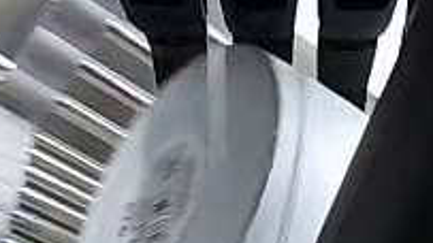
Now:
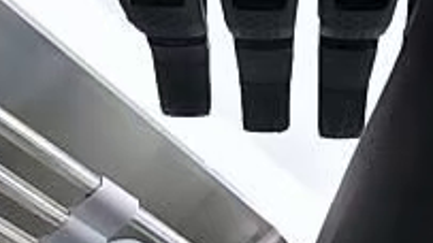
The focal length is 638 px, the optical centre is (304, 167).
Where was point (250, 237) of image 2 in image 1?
hidden
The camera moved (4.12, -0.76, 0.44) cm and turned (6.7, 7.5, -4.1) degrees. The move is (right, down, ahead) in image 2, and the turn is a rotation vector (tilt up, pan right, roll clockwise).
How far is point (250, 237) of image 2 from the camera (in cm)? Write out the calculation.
Same point in image 1: hidden, so can't triangulate
Depth: about 39.2 cm
